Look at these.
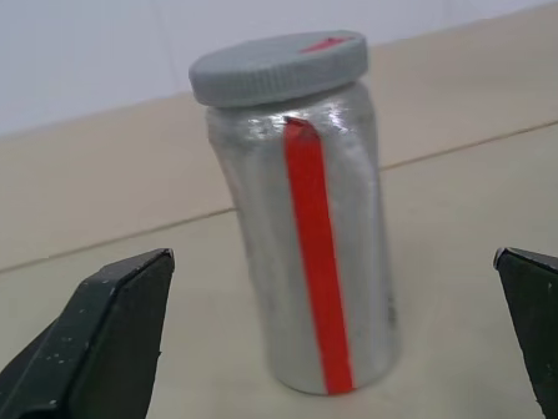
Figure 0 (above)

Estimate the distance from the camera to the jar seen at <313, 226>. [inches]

5.9 inches

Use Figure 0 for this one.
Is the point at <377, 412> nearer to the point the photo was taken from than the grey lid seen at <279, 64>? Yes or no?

No

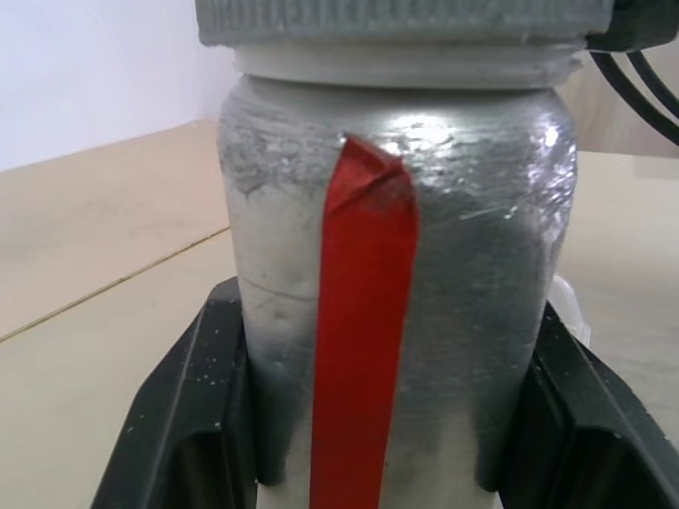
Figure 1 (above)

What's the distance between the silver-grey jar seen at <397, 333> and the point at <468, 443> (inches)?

0.8 inches

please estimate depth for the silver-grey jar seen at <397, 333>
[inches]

2.3 inches

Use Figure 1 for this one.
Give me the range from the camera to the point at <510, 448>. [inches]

2.8 inches

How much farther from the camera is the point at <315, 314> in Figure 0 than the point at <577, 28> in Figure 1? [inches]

4.2 inches

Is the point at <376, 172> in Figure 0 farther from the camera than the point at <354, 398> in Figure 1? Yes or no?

Yes

